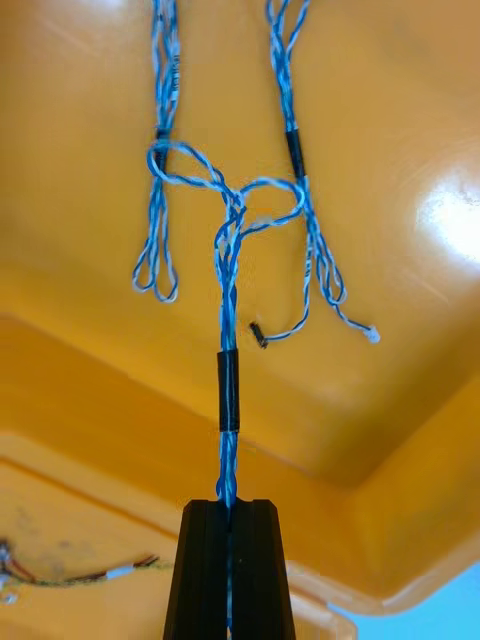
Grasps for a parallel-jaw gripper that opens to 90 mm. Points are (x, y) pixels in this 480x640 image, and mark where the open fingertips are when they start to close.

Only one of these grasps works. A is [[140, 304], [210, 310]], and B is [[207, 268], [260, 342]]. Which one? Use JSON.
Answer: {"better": "B", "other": "finger_hits_object"}

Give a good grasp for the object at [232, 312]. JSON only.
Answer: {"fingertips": [[179, 273], [285, 289]]}

